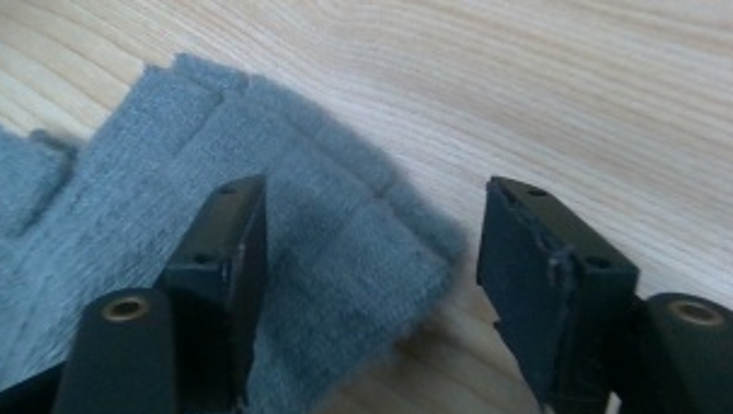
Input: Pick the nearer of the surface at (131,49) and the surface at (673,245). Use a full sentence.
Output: Of the surface at (131,49) and the surface at (673,245), the one in front from the camera's view is the surface at (673,245).
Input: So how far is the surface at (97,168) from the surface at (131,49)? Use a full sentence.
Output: The real-world distance between the surface at (97,168) and the surface at (131,49) is approximately 5.1 cm.
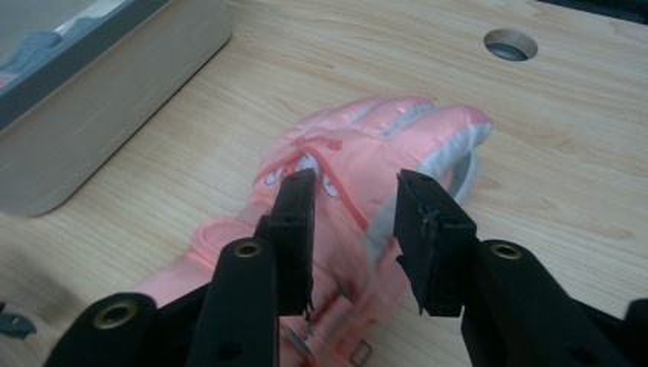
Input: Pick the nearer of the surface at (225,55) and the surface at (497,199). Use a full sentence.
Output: Of the surface at (225,55) and the surface at (497,199), the one in front from the camera's view is the surface at (497,199).
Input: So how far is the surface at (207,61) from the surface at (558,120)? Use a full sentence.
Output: The real-world distance between the surface at (207,61) and the surface at (558,120) is approximately 31.3 cm.
